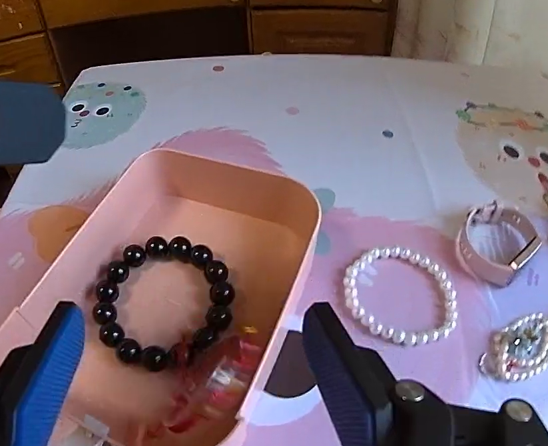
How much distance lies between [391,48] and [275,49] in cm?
29.0

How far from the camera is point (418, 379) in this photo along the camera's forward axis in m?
0.212

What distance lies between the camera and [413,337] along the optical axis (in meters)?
0.225

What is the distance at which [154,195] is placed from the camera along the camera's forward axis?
0.929 feet

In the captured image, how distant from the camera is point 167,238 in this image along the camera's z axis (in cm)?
27.1

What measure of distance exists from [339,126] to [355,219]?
0.353 ft

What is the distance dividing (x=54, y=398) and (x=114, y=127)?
12.62 inches

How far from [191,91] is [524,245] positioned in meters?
0.339

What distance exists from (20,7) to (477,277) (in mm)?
1041

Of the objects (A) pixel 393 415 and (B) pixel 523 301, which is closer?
(A) pixel 393 415

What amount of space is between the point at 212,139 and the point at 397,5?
735 millimetres

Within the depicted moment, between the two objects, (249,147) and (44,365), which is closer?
(44,365)

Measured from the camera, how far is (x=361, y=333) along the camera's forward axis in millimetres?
233

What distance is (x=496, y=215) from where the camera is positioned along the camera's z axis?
0.909 ft

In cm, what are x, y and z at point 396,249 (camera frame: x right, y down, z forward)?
(8.3, 1.8, 26.7)

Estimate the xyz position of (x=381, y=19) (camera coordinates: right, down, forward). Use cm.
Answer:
(27.3, -46.6, 85.2)

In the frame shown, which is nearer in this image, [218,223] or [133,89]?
[218,223]

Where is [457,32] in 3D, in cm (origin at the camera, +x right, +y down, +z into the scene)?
(32.2, -30.6, 58.2)

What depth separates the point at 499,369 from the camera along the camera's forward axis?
0.686 ft

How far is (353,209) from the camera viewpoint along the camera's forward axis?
29.4cm

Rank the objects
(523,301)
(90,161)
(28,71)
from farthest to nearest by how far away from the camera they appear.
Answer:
(28,71) → (90,161) → (523,301)

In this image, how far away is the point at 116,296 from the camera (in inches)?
9.32

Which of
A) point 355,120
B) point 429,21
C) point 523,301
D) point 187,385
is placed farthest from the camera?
point 429,21
